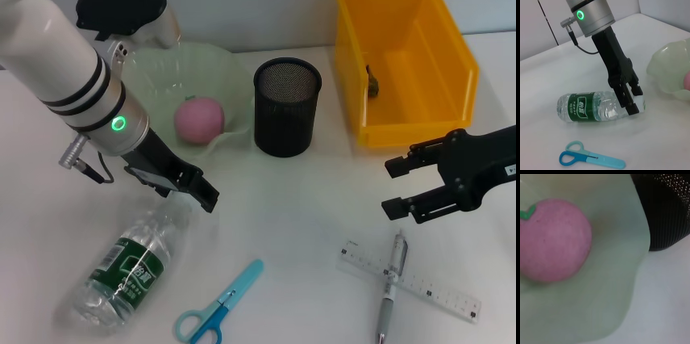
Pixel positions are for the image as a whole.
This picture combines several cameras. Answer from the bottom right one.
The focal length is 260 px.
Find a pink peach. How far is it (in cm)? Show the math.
Location: (550, 238)
Edges: (549, 199), (549, 282)
Apparent span = 282 − 199 = 83 px
True span ≈ 6.3 cm
Depth = focal length × true span / apparent span = 260 × 6.3 / 83 = 19.7 cm
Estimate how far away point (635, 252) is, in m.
0.201
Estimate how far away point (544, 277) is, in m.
0.197
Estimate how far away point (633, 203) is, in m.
0.207
